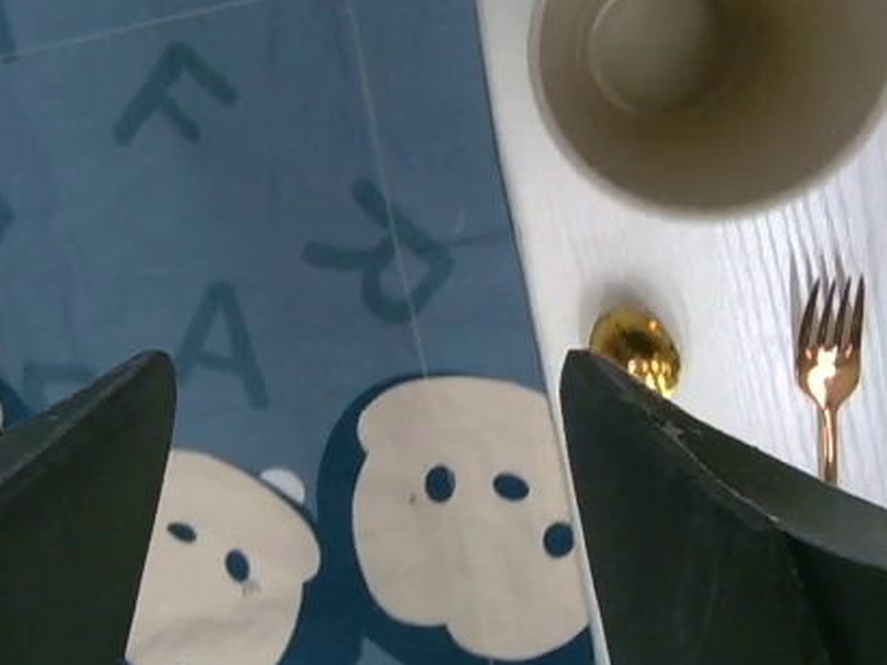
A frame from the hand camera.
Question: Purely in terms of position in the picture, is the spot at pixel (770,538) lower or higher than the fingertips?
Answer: Lower

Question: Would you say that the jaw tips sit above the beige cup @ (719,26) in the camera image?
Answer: No

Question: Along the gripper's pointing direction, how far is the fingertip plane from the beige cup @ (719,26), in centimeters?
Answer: 18 cm

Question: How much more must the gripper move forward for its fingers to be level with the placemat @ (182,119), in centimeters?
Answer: 20 cm

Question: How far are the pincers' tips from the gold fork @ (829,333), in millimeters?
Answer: 256 mm

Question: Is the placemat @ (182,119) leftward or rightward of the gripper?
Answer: Left

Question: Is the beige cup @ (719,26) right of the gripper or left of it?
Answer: Right

